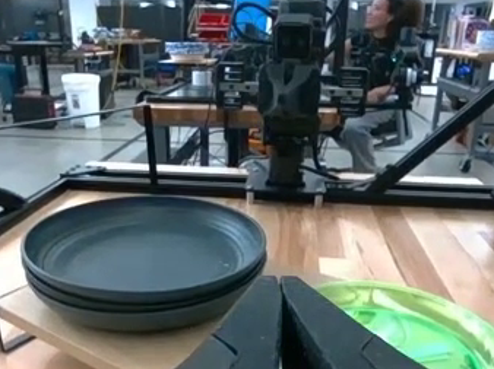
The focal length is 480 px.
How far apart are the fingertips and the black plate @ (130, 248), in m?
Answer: 0.378 m
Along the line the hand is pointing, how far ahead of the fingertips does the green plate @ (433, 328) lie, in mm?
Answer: 204 mm
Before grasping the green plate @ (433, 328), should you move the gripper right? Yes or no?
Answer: Yes
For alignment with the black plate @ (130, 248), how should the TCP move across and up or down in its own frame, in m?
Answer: 0.120 m left; 0.135 m down
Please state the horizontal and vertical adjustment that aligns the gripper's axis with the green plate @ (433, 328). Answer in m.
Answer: 0.132 m right; 0.142 m down
